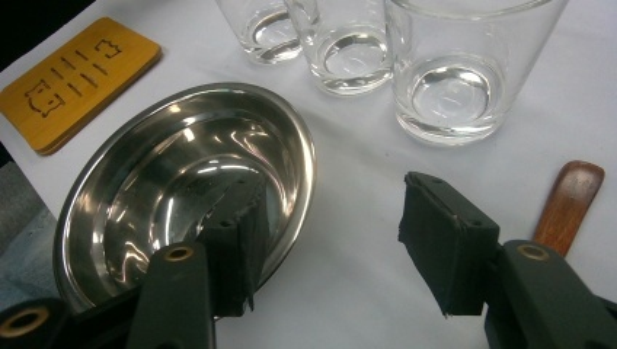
[INFO] greater camera distance (the point at (140, 151), the point at (508, 295)): the point at (140, 151)
[INFO] the point at (352, 165) camera depth: 18.8 cm
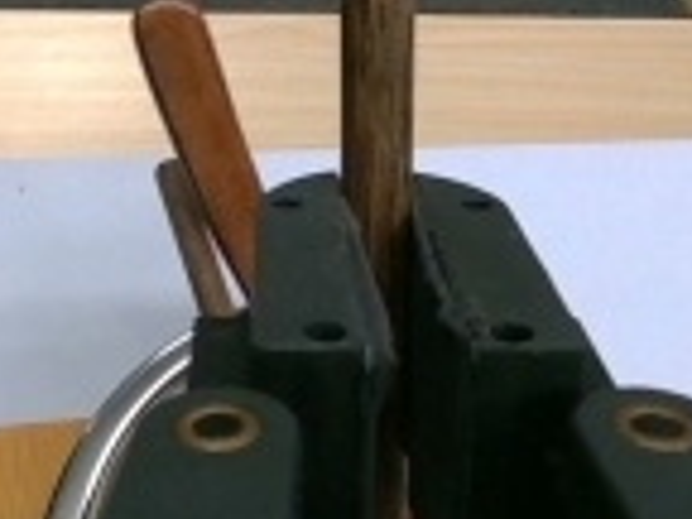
[INFO] greater camera distance (the point at (12, 386), the point at (622, 343)): the point at (622, 343)
[INFO] the point at (555, 12) camera depth: 165.3 cm
